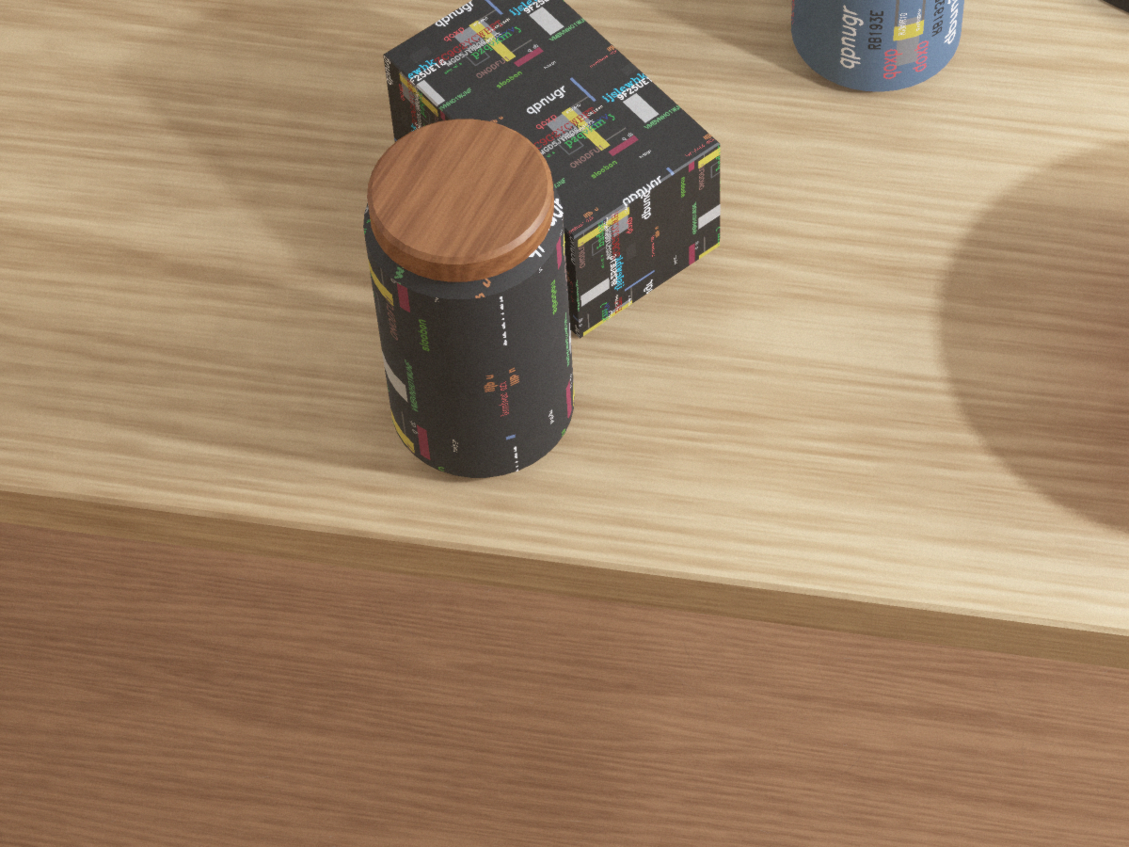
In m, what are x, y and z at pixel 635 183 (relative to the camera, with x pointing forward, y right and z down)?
(1.263, 0.030, -0.100)

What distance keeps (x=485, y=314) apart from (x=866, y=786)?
101.3 centimetres

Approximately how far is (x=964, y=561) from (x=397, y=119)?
1.053ft

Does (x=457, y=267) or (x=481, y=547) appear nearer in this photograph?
(x=457, y=267)

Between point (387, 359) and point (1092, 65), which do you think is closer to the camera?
point (387, 359)

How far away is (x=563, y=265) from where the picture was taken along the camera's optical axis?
1194 mm

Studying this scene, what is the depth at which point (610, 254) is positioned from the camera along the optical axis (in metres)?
1.28

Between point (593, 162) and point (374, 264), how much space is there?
137 millimetres

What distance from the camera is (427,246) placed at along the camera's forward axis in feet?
3.77

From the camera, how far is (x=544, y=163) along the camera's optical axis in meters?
1.17

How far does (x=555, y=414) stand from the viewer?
1.25 metres

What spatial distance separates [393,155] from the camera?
46.26 inches

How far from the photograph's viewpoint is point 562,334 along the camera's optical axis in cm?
122.0

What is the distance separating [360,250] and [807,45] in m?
0.22

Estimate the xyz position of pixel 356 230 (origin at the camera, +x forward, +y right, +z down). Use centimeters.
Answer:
(134.6, -9.2, -8.6)

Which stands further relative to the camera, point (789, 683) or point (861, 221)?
point (789, 683)

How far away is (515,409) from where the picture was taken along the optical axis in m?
1.23
